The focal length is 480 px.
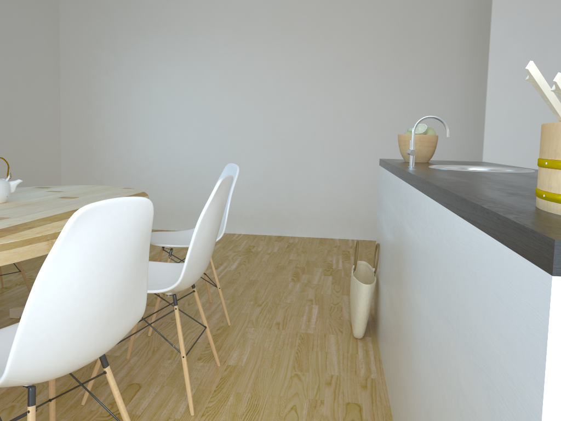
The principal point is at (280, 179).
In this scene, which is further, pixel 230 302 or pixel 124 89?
pixel 124 89

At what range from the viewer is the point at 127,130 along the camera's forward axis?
540 cm

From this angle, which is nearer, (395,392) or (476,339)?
(476,339)

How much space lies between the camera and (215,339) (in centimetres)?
253

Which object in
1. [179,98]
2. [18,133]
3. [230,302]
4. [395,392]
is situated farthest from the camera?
[179,98]

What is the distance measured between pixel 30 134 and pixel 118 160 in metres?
0.92

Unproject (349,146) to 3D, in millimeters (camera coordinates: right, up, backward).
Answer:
(732, 351, -5120)

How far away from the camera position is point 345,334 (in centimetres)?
264

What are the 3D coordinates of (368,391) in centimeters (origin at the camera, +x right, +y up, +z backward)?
(37, -89, -205)

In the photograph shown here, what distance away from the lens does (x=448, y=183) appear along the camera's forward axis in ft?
3.98

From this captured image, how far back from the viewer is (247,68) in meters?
5.19

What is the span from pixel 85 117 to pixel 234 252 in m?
2.45

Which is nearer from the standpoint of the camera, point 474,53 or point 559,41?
point 559,41

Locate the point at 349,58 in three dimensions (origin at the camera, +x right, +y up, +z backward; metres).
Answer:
(0.72, 1.26, -5.05)

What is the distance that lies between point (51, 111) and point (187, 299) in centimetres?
327

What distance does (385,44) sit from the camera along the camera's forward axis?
4.99 m

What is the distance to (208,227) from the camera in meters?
1.87

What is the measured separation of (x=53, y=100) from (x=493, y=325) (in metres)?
5.53

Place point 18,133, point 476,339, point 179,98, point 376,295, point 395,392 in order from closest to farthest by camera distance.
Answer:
point 476,339, point 395,392, point 376,295, point 18,133, point 179,98

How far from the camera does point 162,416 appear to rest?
182 cm

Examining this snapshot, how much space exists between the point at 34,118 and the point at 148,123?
1145 mm

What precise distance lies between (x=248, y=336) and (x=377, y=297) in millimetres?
744

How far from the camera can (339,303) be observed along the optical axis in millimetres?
3143
